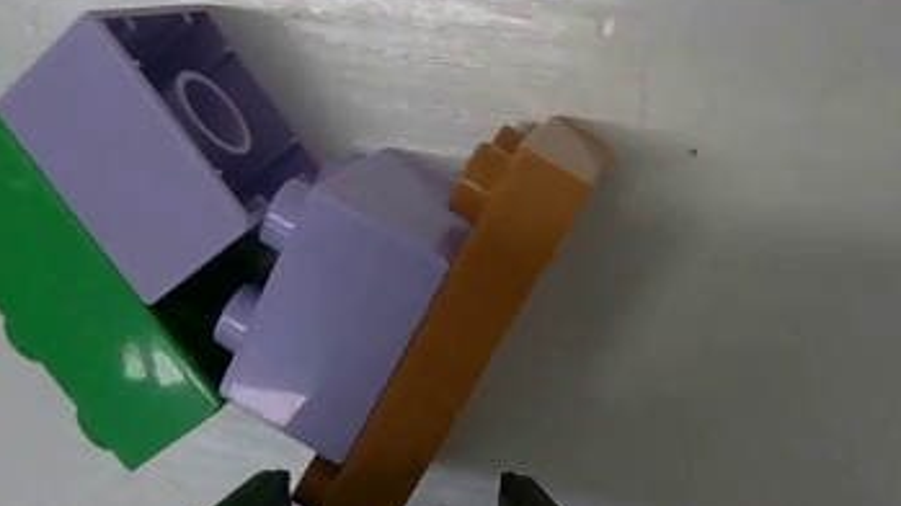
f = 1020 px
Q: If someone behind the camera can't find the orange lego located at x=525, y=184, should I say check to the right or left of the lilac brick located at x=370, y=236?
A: right
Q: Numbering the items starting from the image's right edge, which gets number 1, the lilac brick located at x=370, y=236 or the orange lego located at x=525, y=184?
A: the orange lego
